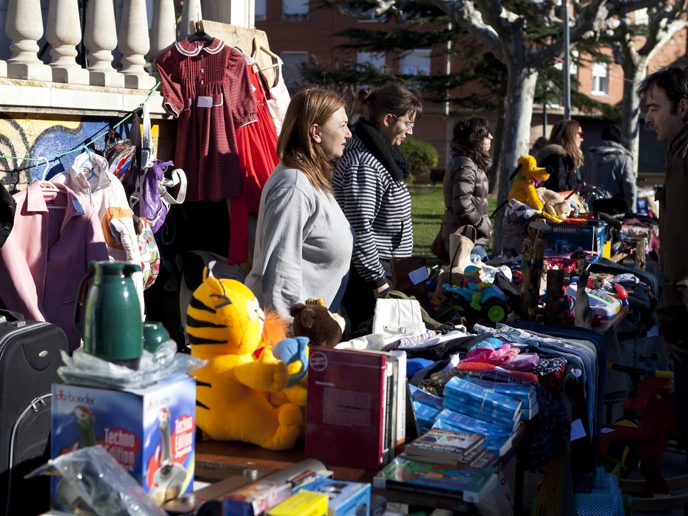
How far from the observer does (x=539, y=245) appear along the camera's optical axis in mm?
4247

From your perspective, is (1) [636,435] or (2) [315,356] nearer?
(2) [315,356]

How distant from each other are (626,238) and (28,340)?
4.92 m

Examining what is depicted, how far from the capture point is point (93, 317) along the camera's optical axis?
1944 mm

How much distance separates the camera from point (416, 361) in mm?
2902

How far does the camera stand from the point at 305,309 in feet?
8.63

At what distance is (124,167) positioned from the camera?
4.47 metres

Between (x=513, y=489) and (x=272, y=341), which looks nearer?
(x=272, y=341)

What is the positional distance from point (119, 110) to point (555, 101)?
26.6 metres

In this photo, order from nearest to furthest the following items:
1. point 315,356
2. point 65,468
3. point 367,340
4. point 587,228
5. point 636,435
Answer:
point 65,468, point 315,356, point 367,340, point 636,435, point 587,228

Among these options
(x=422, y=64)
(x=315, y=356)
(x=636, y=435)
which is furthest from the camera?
(x=422, y=64)

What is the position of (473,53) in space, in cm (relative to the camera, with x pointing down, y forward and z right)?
(-625, 2683, 395)

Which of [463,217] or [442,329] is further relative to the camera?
[463,217]

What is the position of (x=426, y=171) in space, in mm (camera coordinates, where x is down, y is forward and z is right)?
(-3058, 30883, 2895)

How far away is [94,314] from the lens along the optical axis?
1.94m

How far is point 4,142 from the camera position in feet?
13.1

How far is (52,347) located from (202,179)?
162cm

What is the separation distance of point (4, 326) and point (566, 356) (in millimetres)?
2212

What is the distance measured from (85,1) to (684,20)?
1883 cm

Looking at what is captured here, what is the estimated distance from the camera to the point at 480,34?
583 inches

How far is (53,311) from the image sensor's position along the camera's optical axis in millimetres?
4007

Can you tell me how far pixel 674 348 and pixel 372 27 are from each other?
33.8 metres

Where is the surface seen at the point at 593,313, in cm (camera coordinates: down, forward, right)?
(27, 429, 121)
